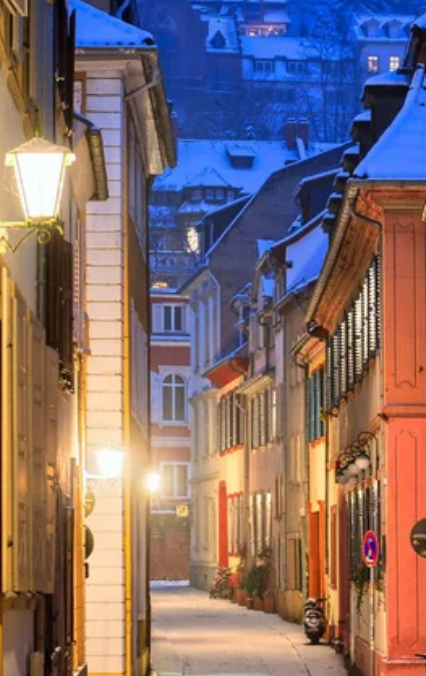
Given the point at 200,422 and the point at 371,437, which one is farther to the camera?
the point at 200,422

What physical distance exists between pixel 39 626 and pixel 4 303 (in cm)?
401

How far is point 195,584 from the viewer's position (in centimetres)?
7726

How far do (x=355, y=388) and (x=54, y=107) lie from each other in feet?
51.8

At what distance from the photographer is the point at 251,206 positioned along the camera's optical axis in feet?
237

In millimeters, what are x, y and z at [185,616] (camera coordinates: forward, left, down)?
(53072, 668, 6780)

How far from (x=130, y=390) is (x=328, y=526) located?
14.1m

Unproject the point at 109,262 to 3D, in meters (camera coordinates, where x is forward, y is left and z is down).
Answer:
(26.91, 1.27, -0.93)

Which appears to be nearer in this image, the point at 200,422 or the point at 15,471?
the point at 15,471

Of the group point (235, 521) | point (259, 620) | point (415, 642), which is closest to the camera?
point (415, 642)

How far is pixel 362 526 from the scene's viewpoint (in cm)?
3239

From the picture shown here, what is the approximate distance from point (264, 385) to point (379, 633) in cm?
2962

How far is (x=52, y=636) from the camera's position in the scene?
17389mm

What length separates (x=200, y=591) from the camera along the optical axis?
7413 centimetres

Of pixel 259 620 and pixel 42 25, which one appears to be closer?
pixel 42 25

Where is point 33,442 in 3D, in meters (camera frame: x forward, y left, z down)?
(14.08, 1.16, 0.67)

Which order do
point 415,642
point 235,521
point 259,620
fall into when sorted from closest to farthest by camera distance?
point 415,642 < point 259,620 < point 235,521

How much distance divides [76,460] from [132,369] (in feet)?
23.2

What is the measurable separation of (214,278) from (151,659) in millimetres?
36173

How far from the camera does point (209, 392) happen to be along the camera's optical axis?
72.4 metres

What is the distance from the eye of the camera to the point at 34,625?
51.3 ft

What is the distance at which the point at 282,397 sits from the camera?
53.2 meters

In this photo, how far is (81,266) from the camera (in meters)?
24.8
